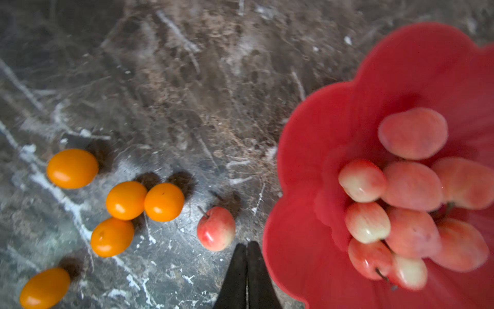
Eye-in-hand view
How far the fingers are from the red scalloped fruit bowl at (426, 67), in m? approximately 0.180 meters
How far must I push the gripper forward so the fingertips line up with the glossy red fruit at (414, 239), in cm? approximately 3.9 centimeters
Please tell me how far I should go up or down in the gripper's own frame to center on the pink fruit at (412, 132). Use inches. up: 1.6 inches
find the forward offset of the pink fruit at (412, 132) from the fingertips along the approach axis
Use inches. approximately 2.7 inches
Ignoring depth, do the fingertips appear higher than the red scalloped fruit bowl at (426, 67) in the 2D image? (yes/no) no
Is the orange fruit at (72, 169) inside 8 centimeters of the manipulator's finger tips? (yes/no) no
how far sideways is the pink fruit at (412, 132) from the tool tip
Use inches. right: 5.2 inches
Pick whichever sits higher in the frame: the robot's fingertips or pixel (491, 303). the robot's fingertips
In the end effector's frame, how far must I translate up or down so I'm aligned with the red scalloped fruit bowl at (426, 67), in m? up: 0.084 meters
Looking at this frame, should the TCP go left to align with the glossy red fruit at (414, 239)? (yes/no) no
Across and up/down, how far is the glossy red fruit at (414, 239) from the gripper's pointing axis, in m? right: 0.141 meters, down: 0.038 meters
